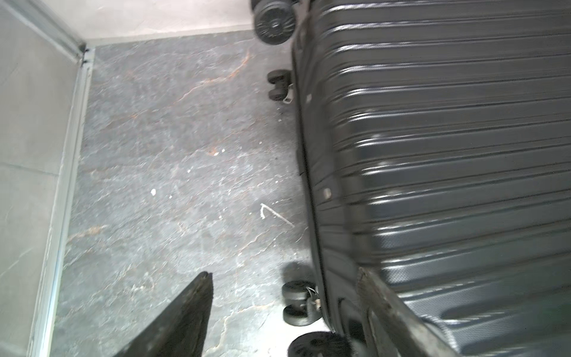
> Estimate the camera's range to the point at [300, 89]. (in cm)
24.9cm from the camera.
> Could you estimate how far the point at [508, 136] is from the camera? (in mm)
152mm or so.
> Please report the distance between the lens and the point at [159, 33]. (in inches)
It's about 18.0in away.
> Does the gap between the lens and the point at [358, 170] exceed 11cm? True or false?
True.
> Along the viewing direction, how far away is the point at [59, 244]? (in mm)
The depth is 350mm.
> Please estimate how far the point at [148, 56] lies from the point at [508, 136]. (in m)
roughly 0.595m
